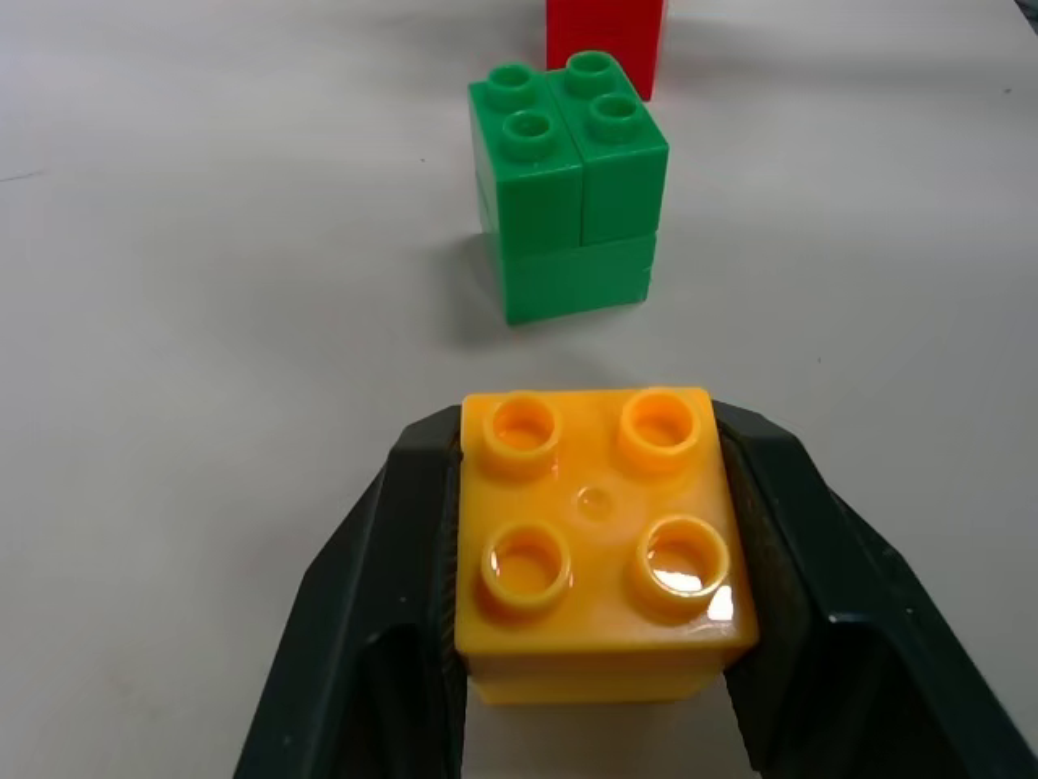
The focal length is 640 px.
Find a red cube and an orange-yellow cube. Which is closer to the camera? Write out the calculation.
Red cube: pixel (604, 30), depth ≈ 16.3 cm
Orange-yellow cube: pixel (592, 544), depth ≈ 7.2 cm
Depths: 7.2 < 16.3
Closer: orange-yellow cube
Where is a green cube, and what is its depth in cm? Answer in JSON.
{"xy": [568, 185], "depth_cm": 11.0}
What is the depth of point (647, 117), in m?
0.114
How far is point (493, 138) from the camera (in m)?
0.115
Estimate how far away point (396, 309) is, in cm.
13.5
